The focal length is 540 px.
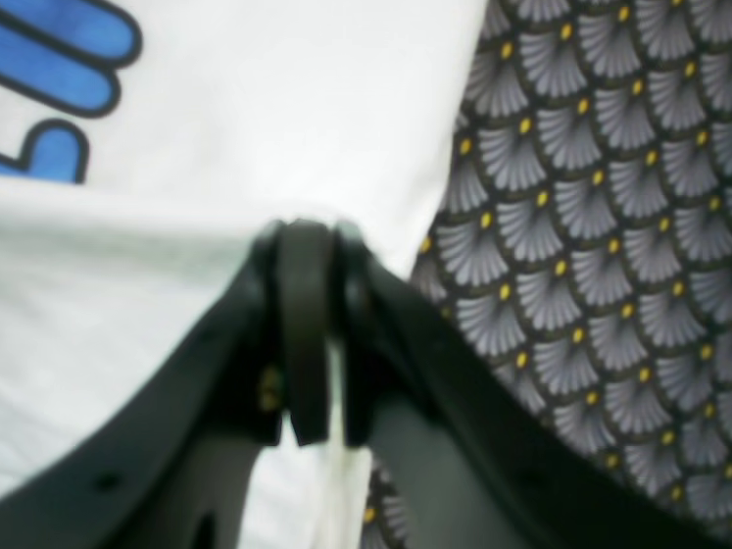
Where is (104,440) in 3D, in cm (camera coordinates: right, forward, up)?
(-3.2, 6.2, -2.0)

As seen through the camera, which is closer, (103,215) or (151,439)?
(151,439)

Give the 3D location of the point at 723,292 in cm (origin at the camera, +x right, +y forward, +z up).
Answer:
(15.4, 24.3, -0.8)

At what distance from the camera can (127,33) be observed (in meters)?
0.165

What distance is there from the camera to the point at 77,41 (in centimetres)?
16.0

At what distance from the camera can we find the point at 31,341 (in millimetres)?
152

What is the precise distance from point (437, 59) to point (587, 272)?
0.102 m

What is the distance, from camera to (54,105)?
158 millimetres

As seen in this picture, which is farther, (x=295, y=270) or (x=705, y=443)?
(x=705, y=443)

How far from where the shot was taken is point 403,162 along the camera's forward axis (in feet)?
0.639

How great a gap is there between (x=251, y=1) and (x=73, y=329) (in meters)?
0.119

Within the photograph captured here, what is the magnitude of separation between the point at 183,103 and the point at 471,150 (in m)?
0.104

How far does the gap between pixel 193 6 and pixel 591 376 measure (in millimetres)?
202

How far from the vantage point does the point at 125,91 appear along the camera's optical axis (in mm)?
165

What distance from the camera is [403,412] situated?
8.2cm

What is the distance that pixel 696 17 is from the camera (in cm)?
23.3

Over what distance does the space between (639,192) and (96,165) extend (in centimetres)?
20.6

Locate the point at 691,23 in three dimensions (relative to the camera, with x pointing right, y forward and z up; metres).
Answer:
(0.132, 0.233, 0.102)

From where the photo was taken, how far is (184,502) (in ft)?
0.205

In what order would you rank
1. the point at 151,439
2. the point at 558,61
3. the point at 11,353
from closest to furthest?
the point at 151,439 < the point at 11,353 < the point at 558,61

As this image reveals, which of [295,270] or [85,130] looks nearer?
[295,270]

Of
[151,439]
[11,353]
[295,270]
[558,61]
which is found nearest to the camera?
[151,439]

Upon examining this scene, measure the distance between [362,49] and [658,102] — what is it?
127 mm
